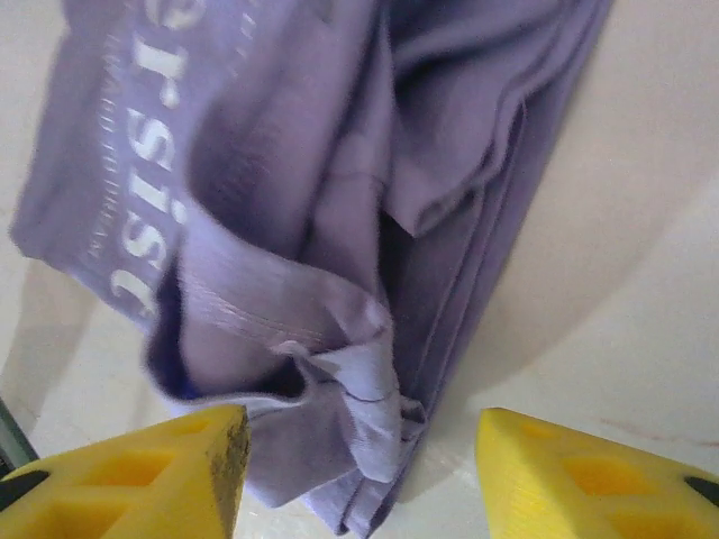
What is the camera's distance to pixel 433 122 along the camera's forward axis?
0.121 meters

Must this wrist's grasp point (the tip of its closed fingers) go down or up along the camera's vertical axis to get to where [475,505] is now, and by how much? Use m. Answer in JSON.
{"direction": "down", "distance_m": 0.039}

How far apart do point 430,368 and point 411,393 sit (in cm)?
1.1

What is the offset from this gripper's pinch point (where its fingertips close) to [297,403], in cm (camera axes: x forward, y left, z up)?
(2.0, 1.7, -0.1)

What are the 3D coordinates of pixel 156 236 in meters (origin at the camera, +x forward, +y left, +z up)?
(0.213, 0.097, 0.016)

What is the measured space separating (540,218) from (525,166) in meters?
0.015

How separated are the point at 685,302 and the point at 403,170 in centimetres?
7.6

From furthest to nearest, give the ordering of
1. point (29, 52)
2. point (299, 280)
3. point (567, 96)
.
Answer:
point (29, 52) → point (567, 96) → point (299, 280)

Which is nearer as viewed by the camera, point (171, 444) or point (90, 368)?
point (171, 444)

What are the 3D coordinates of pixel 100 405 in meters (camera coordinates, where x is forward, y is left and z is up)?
(0.266, 0.156, -0.083)

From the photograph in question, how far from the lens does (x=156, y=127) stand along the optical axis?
190mm

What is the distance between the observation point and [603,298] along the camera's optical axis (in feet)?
0.382

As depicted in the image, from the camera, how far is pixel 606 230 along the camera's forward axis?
0.382 feet

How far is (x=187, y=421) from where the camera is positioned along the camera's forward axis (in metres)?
0.082

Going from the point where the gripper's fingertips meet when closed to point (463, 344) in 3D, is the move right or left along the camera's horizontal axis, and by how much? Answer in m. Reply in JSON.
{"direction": "right", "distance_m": 0.031}

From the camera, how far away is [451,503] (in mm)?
138

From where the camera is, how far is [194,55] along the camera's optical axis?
0.562 ft

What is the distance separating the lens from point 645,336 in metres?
0.111

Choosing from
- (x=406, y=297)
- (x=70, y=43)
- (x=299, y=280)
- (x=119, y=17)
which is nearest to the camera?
(x=299, y=280)

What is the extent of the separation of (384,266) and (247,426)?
0.070m

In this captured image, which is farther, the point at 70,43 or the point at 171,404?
the point at 70,43

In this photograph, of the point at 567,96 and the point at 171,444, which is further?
the point at 567,96

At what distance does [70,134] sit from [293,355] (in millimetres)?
209

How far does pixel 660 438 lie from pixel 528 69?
0.100m

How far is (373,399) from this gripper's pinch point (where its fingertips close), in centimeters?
1.8

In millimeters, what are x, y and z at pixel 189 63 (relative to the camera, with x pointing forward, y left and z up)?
(173, 66, 81)

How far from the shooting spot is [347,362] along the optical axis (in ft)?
0.341
